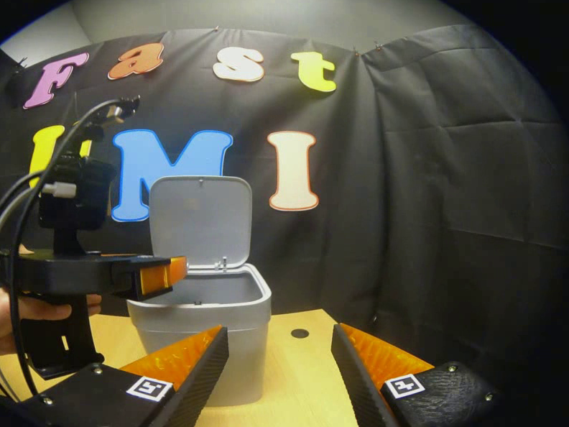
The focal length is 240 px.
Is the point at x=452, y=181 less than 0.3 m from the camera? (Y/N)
N.
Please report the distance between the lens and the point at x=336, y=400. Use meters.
Approx. 0.303 m.
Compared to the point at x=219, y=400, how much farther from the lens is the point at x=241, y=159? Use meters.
Approx. 0.405 m.
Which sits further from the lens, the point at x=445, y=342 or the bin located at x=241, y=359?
The point at x=445, y=342.
